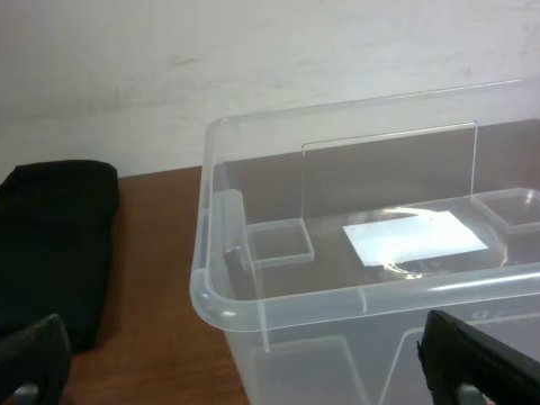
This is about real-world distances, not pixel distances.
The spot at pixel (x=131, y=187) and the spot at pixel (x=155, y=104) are 13.8 cm apart.
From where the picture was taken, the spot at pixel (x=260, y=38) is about 54.3 cm away.
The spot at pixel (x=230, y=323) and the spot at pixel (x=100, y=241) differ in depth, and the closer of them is the spot at pixel (x=230, y=323).
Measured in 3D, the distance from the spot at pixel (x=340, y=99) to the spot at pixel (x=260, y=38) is 16.1 cm.
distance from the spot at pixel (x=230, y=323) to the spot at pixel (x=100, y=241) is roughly 30.1 cm
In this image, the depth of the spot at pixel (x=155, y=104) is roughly 56.7 cm.
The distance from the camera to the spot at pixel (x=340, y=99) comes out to 60.3 cm.
